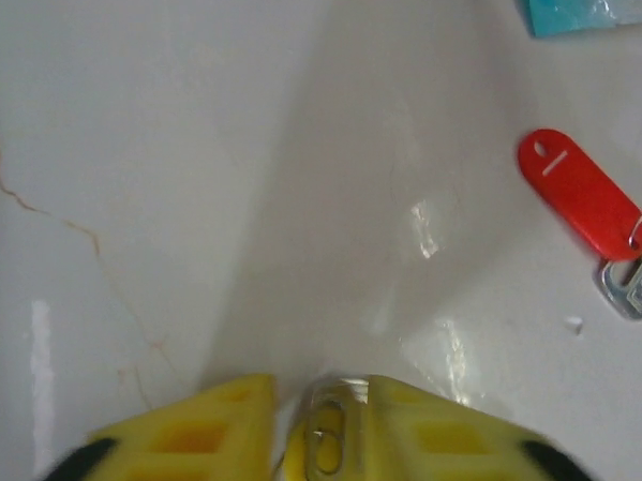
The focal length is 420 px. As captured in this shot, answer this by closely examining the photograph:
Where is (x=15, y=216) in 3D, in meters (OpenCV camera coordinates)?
(-0.067, -0.005, 0.091)

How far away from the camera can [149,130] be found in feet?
0.34

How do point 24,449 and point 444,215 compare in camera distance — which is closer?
point 24,449

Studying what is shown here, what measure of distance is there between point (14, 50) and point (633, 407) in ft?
0.61

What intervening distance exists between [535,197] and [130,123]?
0.12 metres

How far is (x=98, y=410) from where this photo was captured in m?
0.09

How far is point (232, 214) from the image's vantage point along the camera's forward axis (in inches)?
4.06

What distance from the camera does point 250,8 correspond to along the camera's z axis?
0.392 ft

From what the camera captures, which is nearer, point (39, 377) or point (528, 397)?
point (39, 377)

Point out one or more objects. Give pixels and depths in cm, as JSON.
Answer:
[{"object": "yellow-headed key", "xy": [322, 454], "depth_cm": 9.1}, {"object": "red-headed key", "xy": [579, 193], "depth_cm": 12.9}]

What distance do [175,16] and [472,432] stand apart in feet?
0.40

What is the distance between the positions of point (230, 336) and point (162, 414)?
2.6cm

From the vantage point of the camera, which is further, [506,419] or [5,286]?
[506,419]

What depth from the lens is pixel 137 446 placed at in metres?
0.06

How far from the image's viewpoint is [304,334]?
10.0 centimetres

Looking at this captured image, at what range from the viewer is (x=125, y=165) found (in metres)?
0.10

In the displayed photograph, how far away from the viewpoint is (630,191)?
13.9 centimetres

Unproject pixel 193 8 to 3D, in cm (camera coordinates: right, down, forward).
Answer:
(-3.5, -6.4, 11.5)
